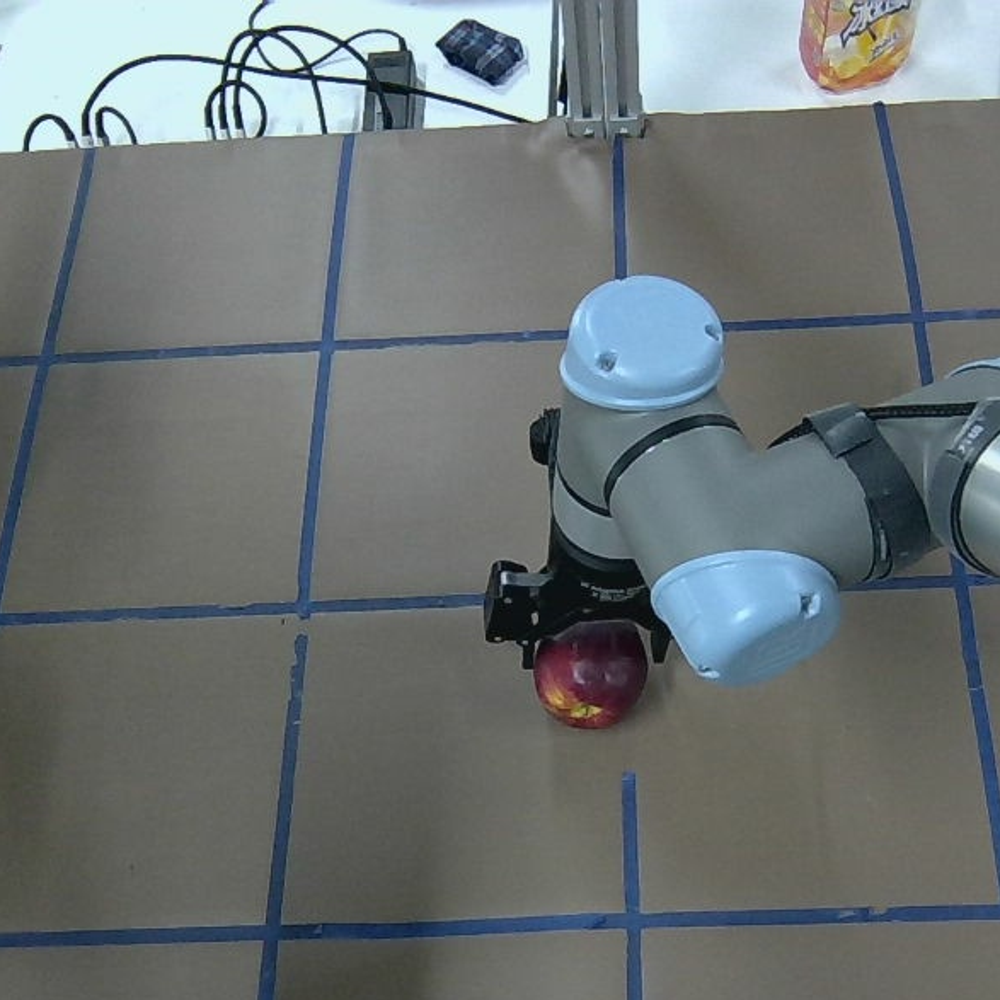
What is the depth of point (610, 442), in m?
0.572
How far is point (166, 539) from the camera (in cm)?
92.7
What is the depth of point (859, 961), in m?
0.768
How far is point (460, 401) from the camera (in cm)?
96.0
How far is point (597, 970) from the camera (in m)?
0.773
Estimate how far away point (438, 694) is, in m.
0.862
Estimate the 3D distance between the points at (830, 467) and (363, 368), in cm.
55.5
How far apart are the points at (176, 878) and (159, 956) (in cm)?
5.2
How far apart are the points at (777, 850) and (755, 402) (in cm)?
35.9
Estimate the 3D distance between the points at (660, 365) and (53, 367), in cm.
66.7
